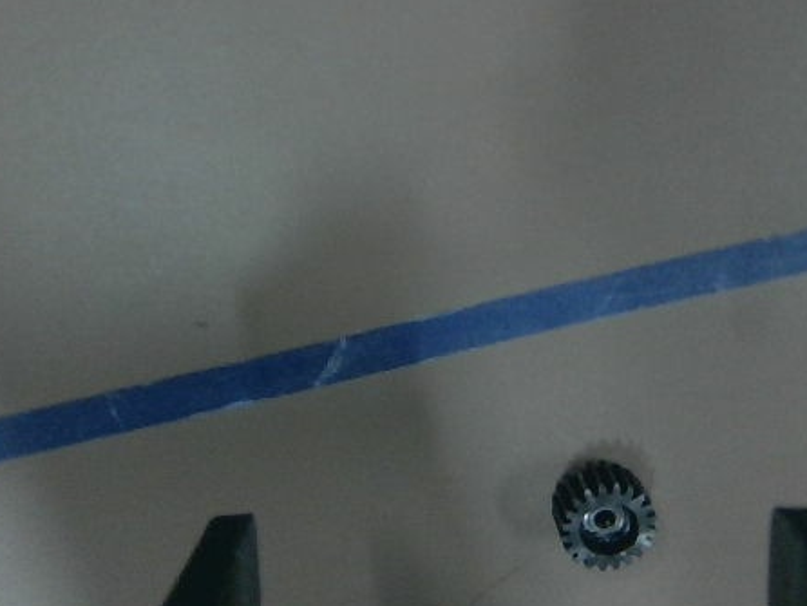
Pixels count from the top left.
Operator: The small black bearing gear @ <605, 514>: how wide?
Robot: Best guess: 2.1 centimeters.
